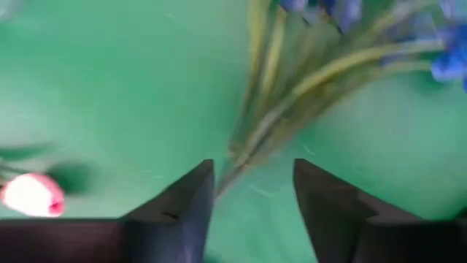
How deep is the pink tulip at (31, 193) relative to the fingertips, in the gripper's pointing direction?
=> 6.4 cm
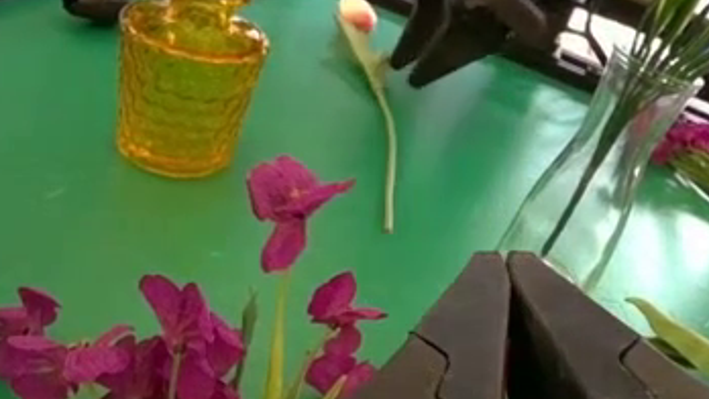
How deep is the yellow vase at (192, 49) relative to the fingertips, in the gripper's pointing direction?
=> 22.6 cm
